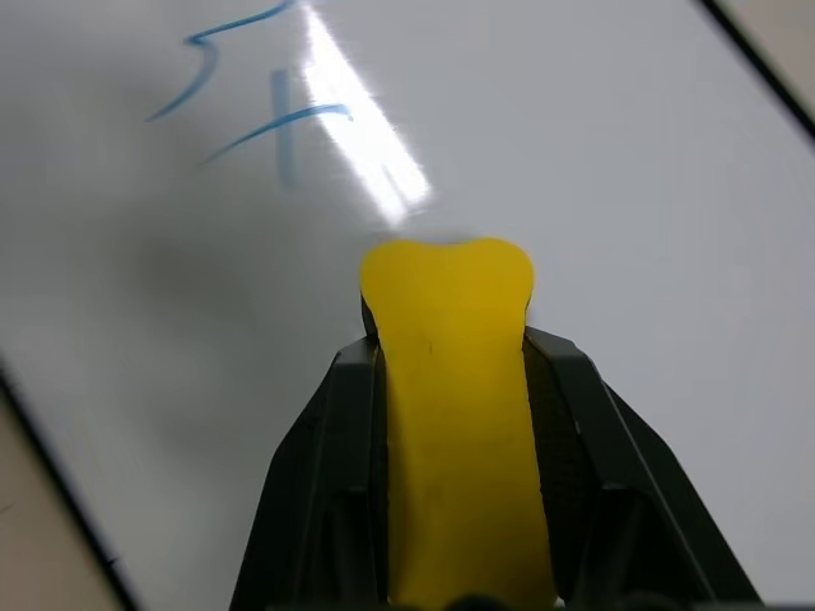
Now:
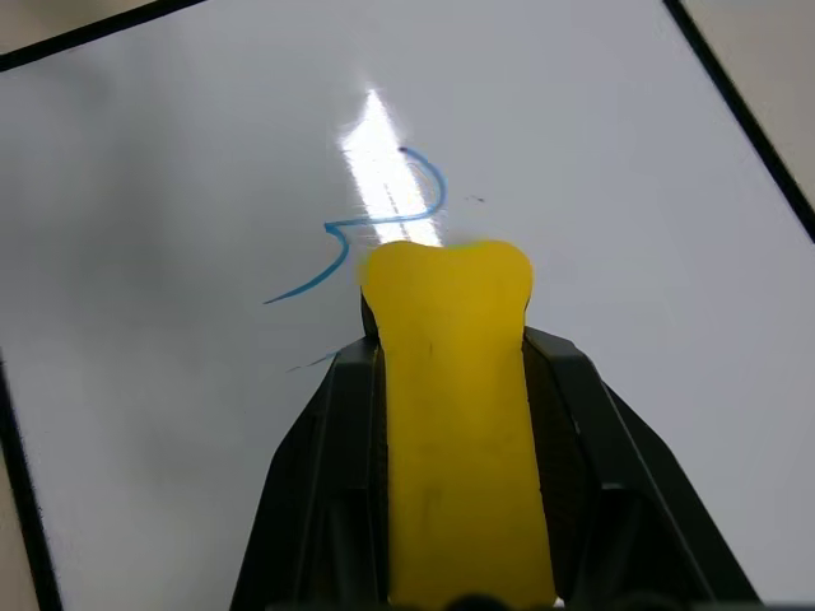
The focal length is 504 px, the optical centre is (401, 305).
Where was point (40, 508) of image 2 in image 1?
out of view
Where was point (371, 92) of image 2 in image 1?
out of view
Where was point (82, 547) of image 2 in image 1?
[29, 349]
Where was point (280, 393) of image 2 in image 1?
[176, 178]
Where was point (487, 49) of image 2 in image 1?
out of view
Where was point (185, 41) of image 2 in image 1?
out of view
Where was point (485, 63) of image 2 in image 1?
out of view
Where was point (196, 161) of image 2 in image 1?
out of view
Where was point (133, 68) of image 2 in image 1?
out of view
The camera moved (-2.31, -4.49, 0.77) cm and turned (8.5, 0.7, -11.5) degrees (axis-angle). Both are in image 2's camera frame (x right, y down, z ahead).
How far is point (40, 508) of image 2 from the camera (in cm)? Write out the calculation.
Match in image 1: out of view, so can't triangulate
Depth ≈ 11.3 cm
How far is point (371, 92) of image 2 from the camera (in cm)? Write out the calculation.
Match in image 1: out of view, so can't triangulate
Depth ≈ 13.6 cm
